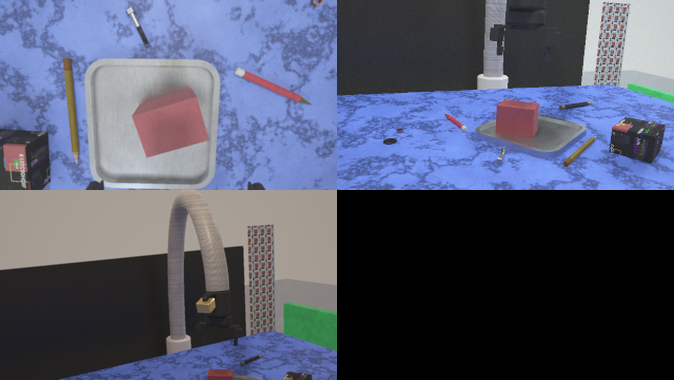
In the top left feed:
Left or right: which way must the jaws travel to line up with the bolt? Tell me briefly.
Hmm, left.
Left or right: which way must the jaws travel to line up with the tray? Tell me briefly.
Hmm, left.
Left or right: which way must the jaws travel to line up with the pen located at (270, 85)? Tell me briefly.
Hmm, right.
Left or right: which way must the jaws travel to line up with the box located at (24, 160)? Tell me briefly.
Hmm, left.
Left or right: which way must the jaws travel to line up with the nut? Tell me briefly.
Hmm, right.
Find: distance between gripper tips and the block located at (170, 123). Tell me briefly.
Approximately 2.9 inches.
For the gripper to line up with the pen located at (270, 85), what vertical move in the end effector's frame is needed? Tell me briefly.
Jog 1.5 inches up.
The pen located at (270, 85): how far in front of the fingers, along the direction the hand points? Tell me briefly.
Still 4.6 inches.
